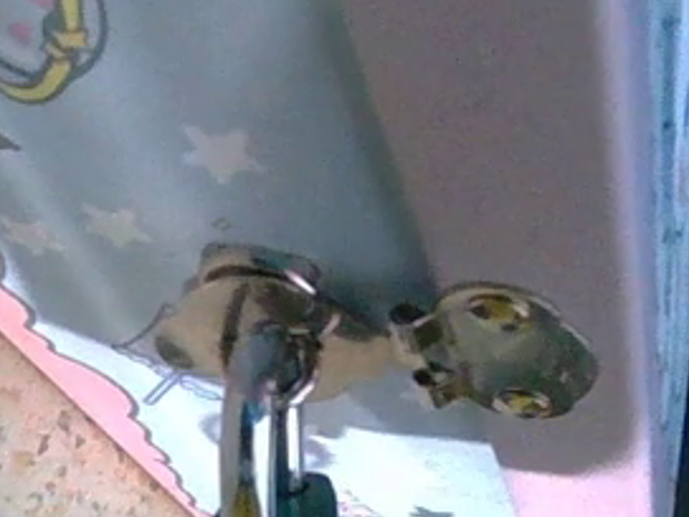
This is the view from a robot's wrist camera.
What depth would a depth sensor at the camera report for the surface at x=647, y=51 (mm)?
60 mm
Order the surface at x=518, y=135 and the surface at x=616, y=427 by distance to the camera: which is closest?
The surface at x=518, y=135
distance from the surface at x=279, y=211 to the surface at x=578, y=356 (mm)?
28 mm
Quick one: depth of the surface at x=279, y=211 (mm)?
78 mm
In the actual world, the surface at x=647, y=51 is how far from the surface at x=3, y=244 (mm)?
66 mm
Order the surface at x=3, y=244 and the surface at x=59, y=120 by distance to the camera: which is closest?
The surface at x=59, y=120
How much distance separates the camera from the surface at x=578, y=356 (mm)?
83 mm
